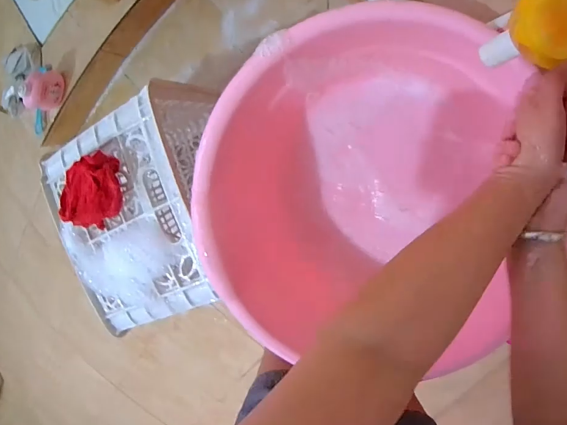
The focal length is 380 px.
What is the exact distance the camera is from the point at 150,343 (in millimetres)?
1197

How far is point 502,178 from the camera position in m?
0.24

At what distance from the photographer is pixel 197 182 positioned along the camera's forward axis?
13.89 inches

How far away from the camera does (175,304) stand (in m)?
0.56

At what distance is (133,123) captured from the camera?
501 mm

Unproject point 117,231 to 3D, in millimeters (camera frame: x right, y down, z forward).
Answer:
(-260, 27, 537)

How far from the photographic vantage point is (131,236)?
0.53m

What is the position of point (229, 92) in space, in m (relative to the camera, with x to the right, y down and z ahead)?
(-0.055, -0.107, 0.330)

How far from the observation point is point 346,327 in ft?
0.71

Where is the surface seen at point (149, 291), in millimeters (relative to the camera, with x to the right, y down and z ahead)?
(-212, 115, 544)

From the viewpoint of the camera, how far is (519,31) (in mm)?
136

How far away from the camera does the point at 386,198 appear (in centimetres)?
48.5

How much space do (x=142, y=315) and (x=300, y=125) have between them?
1.281 ft
